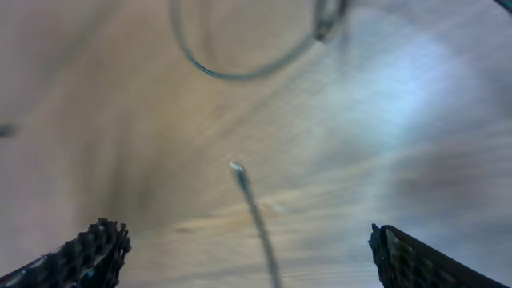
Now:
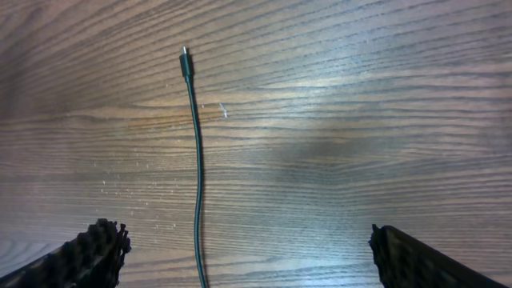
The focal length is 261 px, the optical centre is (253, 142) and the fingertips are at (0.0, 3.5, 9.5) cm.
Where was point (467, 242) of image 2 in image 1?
out of view
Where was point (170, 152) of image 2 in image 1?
[243, 250]
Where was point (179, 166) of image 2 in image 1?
[252, 260]
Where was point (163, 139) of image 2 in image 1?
[236, 240]
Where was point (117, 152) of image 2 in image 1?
[203, 255]
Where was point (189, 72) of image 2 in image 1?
[242, 181]
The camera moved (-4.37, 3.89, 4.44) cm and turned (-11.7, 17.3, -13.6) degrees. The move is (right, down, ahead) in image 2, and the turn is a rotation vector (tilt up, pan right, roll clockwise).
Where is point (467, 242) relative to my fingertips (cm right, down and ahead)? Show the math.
Match in image 1: out of view, so can't triangulate
Estimated depth ≈ 20.4 cm
Right of the camera ≈ 17.0 cm
Down from the camera ≈ 7.9 cm
From the fingertips = (right, down, depth) - fingertips = (17.0, 7.9, 20.4) - (0.0, 3.5, 9.5) = (17.0, 4.4, 10.9) cm
Between the fingers? no
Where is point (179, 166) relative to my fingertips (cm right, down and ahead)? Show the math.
Match in image 1: (252, 260)
Lens distortion: small
Without the rotation = (252, 260) rotated by (11.7, -17.3, 13.6) degrees = (152, 193)
Disparity in x = 152 - 179 = -27 px
Pixels from centre = 152 - 253 = -101 px
Depth = (focal length · move right - pixels from centre · move ahead) / disparity = (261 · (-4.37) - (-101) · 4.44) / (-27) = (-1140.57 - (-448.44)) / (-27) = -692.13 / (-27) = 25.6 cm
Right of the camera = (x - centre x) · depth / focal length = (179 - 253) · 25.6 / 261 = -7.3 cm
Down from the camera = (y - centre y) · depth / focal length = (166 - 142) · 25.6 / 261 = 2.4 cm
From the fingertips = (right, down, depth) - fingertips = (-7.3, 2.4, 25.6) - (0.0, 3.5, 9.5) = (-7.3, -1.1, 16.1) cm
Between the fingers? no
